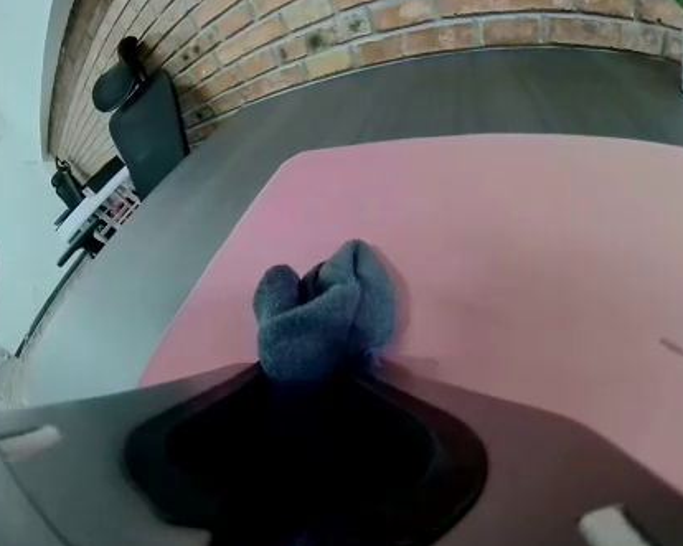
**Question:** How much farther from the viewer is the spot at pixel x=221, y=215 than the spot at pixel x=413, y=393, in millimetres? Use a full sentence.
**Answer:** Relative to the camera, the spot at pixel x=221, y=215 is deeper than the spot at pixel x=413, y=393 by 181 millimetres.

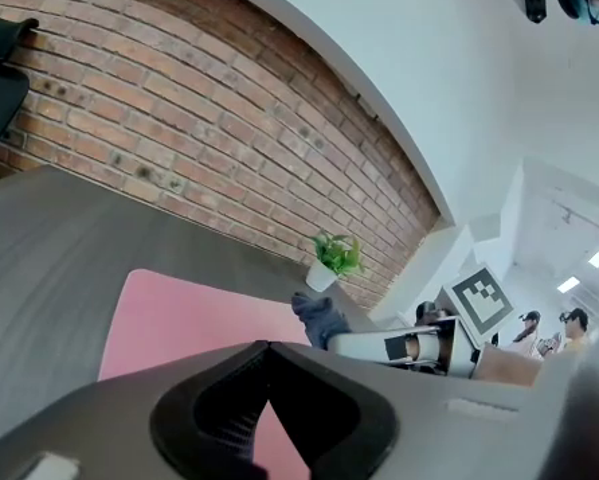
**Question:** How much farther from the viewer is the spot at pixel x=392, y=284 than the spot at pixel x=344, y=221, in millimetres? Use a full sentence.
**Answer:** Relative to the camera, the spot at pixel x=392, y=284 is deeper than the spot at pixel x=344, y=221 by 474 millimetres.

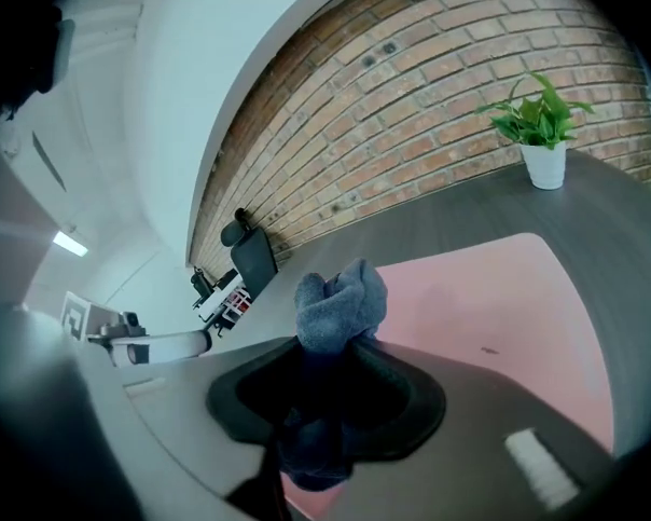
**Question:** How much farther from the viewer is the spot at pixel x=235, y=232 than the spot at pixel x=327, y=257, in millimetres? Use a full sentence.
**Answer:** Relative to the camera, the spot at pixel x=235, y=232 is deeper than the spot at pixel x=327, y=257 by 404 millimetres.

